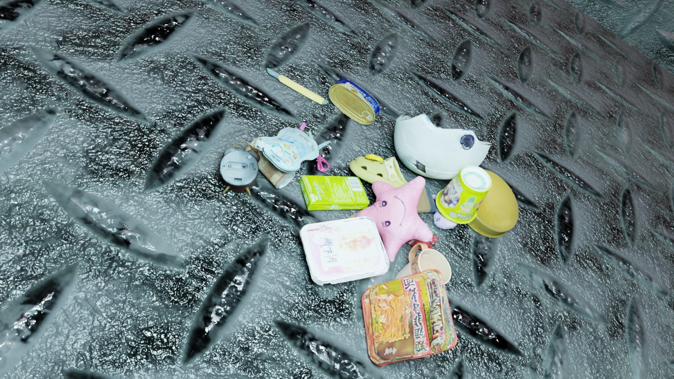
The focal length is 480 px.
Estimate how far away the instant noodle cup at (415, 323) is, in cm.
97.6
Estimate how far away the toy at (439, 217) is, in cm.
125.4
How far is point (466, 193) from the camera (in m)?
1.143
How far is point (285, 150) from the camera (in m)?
1.075
